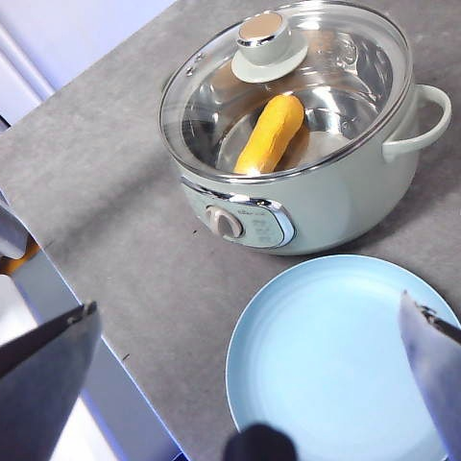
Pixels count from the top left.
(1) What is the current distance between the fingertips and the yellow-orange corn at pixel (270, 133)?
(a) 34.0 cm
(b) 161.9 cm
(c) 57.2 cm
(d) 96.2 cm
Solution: a
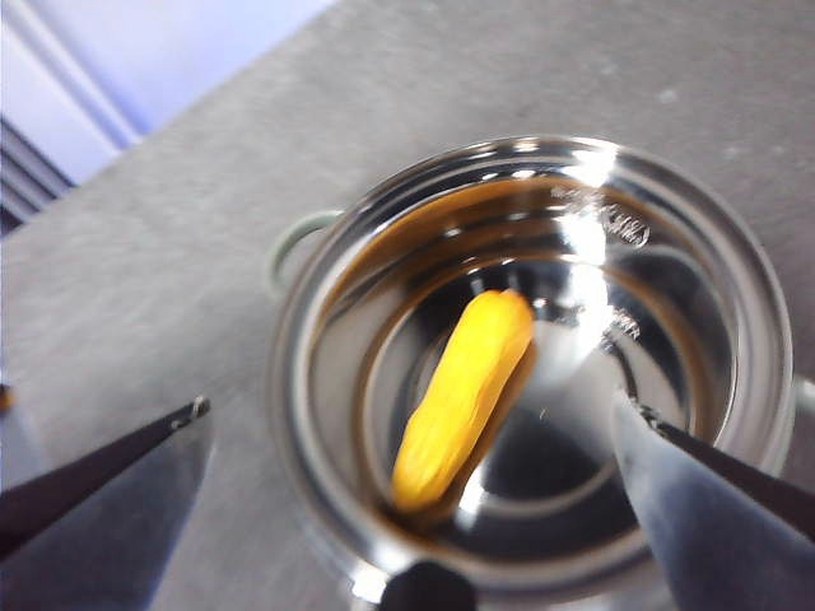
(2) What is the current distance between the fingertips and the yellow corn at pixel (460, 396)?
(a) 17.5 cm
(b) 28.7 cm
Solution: a
